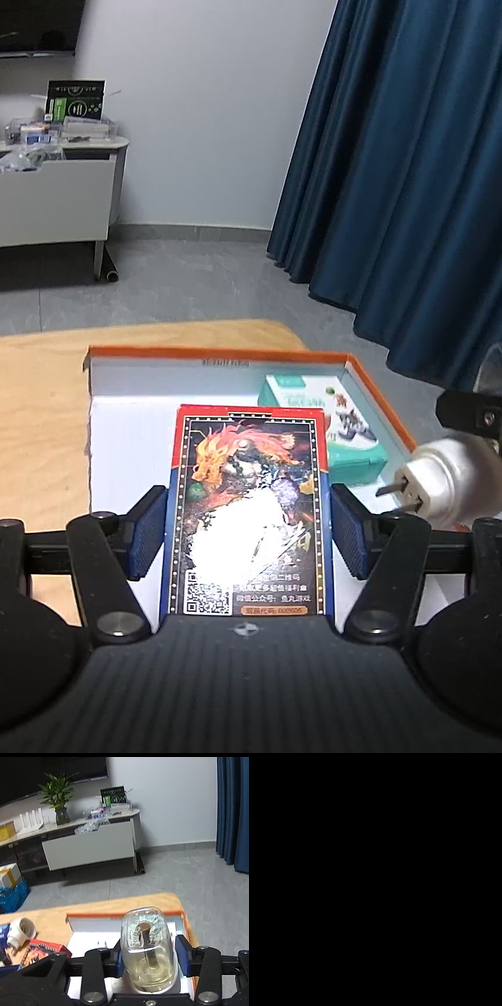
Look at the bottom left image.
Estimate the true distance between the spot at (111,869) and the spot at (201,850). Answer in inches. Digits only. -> 33.3
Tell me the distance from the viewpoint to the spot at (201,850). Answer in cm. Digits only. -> 172.0
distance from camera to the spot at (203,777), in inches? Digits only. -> 54.4
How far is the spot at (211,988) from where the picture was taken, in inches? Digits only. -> 2.2
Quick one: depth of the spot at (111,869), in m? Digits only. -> 1.607
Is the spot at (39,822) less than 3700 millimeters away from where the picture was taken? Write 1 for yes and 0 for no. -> 1
